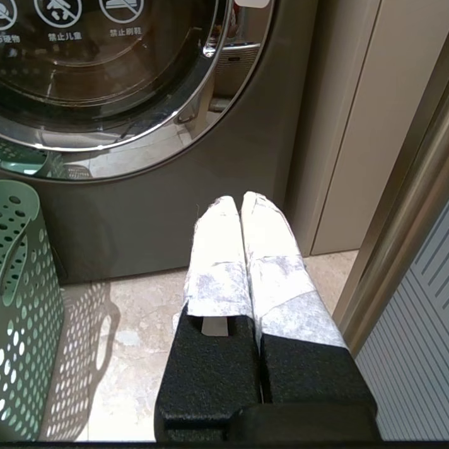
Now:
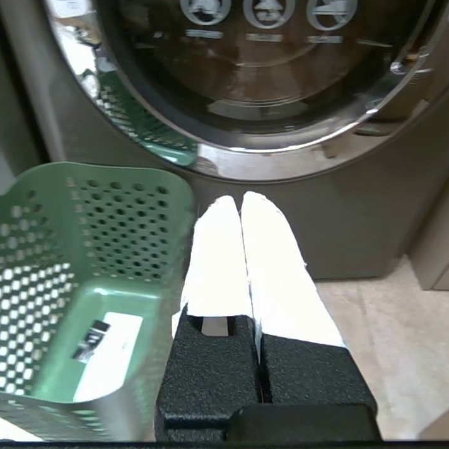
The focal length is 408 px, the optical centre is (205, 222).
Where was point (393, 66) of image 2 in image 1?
[205, 49]
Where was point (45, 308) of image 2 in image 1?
out of view
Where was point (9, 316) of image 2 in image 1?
out of view
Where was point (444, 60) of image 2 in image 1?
[246, 39]
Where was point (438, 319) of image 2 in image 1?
[317, 281]
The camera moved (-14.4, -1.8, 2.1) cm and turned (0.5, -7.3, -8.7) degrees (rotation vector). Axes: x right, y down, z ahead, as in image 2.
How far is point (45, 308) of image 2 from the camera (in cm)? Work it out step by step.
Match in image 1: out of view, so can't triangulate
Depth ≈ 73.6 cm
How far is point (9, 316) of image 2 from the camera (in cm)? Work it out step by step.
Match in image 1: out of view, so can't triangulate
Depth ≈ 63.8 cm
